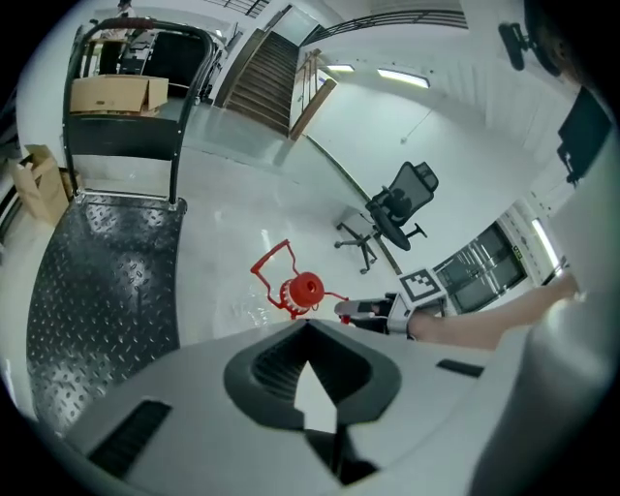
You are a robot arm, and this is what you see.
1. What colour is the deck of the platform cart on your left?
Black.
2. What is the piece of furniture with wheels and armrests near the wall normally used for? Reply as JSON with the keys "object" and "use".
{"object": "office chair", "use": "sitting on, usually while working at a desk"}
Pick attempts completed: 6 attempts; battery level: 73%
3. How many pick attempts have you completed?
I have completed 6 pick attempts.
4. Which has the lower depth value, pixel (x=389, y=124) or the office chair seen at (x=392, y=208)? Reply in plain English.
I'd say the office chair seen at (x=392, y=208).
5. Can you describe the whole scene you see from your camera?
You are looking through a fisheye lens at an indoor space with a pale, shiny floor, white walls and a staircase in the background. A black platform cart with a textured deck is on the left, near some cardboard boxes, and a wheeled chair is on the right. A person's arm reaches in from the right near a red object with a frame-like handle, and your dark gripper jaws are at the bottom.
